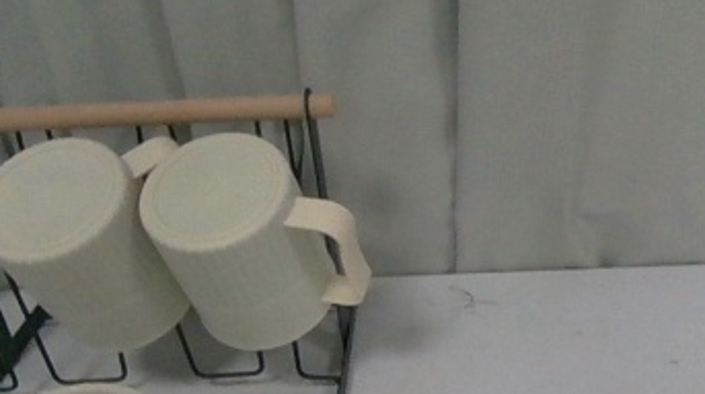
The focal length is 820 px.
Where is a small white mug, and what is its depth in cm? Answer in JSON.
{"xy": [56, 218], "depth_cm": 38.6}
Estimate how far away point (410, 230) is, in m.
0.582
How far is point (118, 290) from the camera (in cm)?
41.2
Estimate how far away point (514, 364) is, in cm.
52.6
